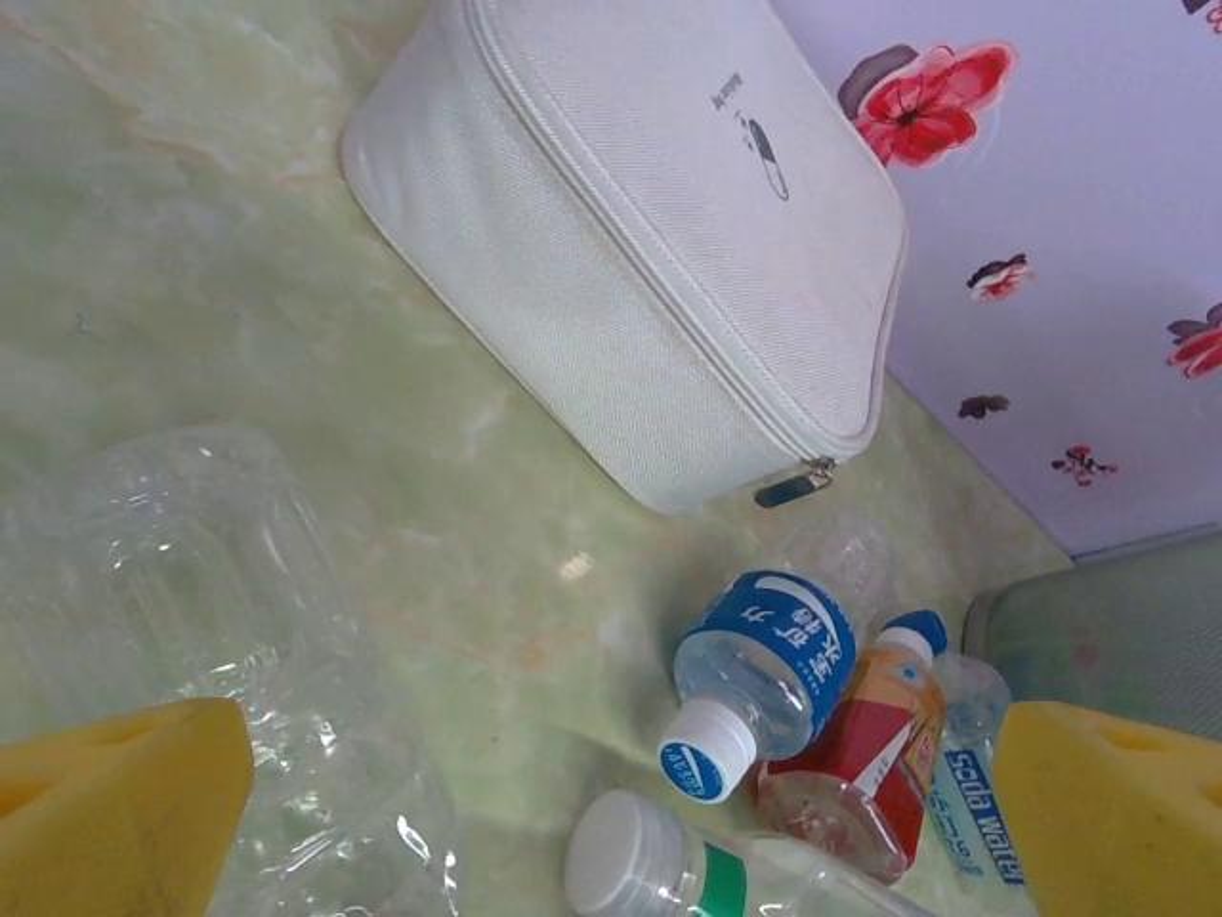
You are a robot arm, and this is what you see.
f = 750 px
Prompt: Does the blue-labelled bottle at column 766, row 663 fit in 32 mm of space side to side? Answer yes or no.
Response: No.

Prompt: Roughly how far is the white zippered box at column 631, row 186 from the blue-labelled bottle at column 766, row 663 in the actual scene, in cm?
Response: 17.5

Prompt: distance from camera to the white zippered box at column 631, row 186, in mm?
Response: 249

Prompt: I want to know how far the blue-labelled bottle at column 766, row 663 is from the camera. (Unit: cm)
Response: 27.5

